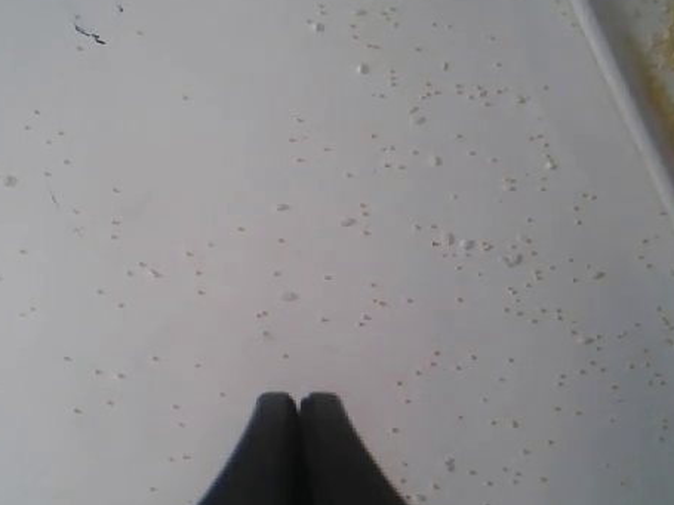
Prompt: Is the spot at pixel (302, 468) nearer to the camera than the spot at pixel (568, 98), or the other way round?
Response: I'd say the spot at pixel (302, 468).

Prompt: How far off is the spot at pixel (498, 336) from whoever took this picture in cm?
Response: About 31.2 cm.

Prompt: Along the viewing direction, how far away is the spot at pixel (584, 384) in cm?
Response: It's about 31.6 cm away.

Prompt: What is the Euclidean distance between the spot at pixel (568, 98) and the spot at pixel (302, 468) in cm?
Response: About 27.3 cm apart.

Prompt: Estimate depth: the spot at pixel (282, 171). I need it in cm.
Response: I'd estimate 30.5 cm.

Prompt: If you stretched a string from the spot at pixel (498, 336) straight to the spot at pixel (282, 171), how long would it be in cm?
Response: That's roughly 11.5 cm.

